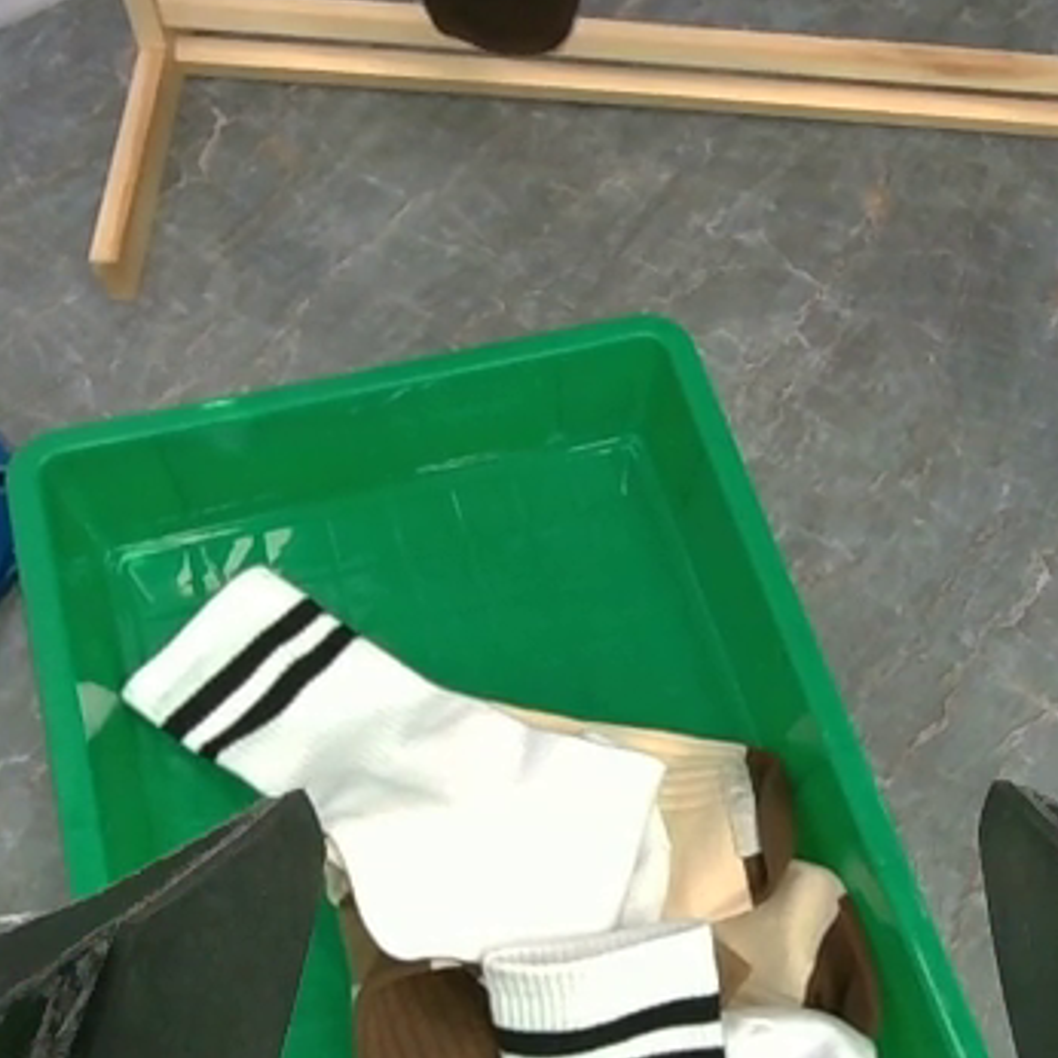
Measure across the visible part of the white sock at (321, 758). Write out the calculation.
Physical span ≈ 20.2 cm
Endpoints: (141, 670), (649, 919)
Span in the image = √((649 − 141)² + (919 − 670)²) = 566 px
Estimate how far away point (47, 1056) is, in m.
0.083
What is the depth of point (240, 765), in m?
0.407
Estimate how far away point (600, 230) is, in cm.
55.6
